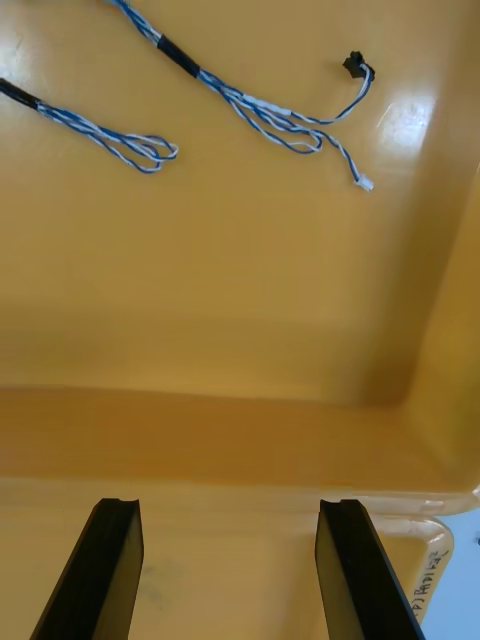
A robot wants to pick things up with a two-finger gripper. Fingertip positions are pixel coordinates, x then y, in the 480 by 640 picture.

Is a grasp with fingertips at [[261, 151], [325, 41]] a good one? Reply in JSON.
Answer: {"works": false, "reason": "misses"}

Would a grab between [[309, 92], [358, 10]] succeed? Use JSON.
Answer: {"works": false, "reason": "slips"}

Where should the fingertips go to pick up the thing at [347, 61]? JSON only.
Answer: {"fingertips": [[333, 98], [383, 42]]}

